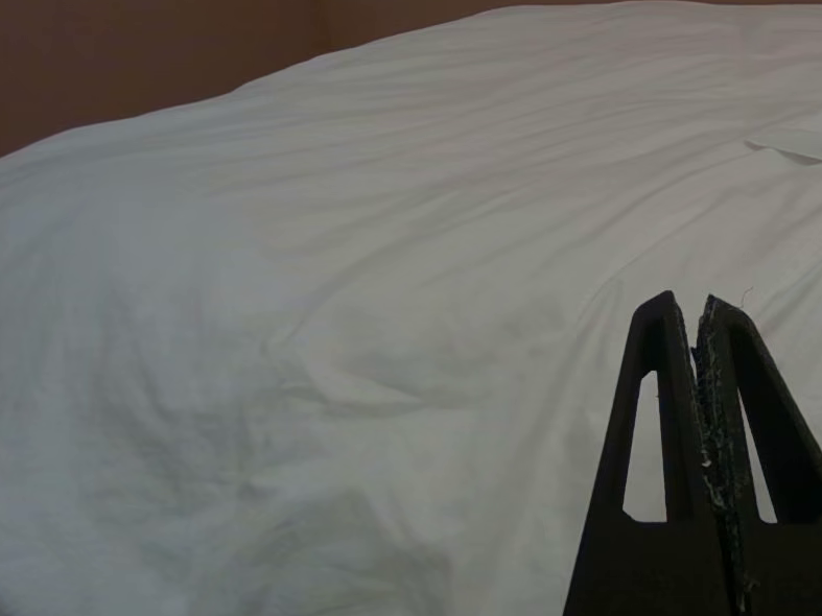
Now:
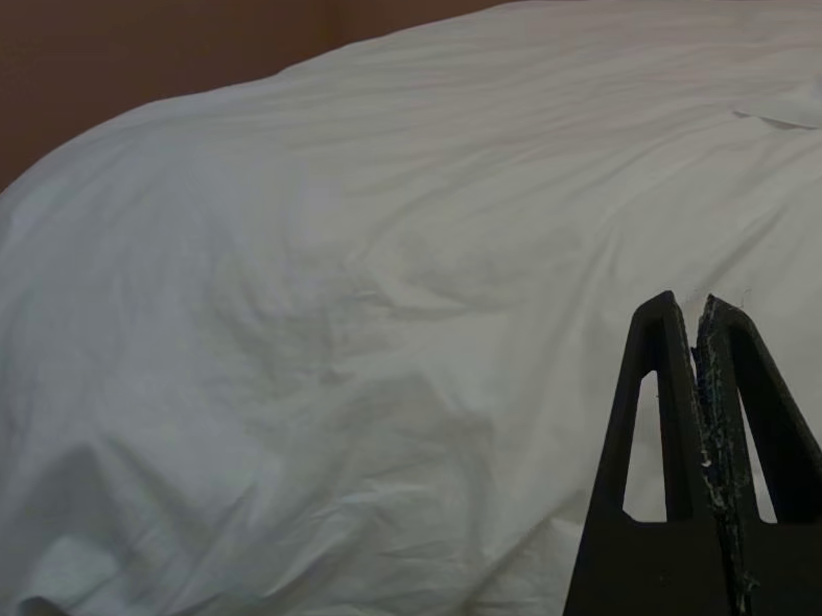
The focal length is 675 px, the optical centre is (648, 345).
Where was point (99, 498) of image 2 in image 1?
out of view
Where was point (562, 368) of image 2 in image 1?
[539, 483]
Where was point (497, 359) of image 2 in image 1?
[457, 471]
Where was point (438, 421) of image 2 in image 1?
[381, 552]
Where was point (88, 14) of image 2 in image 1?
[46, 18]
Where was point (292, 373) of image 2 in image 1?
[202, 485]
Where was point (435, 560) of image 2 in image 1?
out of view
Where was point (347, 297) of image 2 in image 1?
[271, 388]
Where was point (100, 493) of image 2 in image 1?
out of view
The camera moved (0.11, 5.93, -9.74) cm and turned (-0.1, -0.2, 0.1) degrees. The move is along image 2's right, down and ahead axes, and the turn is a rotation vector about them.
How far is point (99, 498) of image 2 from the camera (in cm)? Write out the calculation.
Same point in image 1: out of view, so can't triangulate
Depth by eye ≈ 45.9 cm
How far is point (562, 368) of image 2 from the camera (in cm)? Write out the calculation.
Same point in image 1: (539, 483)
Lens distortion: small
Without the rotation = (539, 483) rotated by (0.1, 0.2, -0.1) degrees = (542, 482)
Parallax in y = 482 − 368 = 114 px
Pixels from centre = 482 − 345 = 137 px
Depth = (focal length × move down − pixels from centre × move ahead) / parallax = (675 × 5.93 − 137 × (-9.74)) / 114 = (4002.75 − (-1334.38)) / 114 = 5337.13 / 114 = 46.8 cm
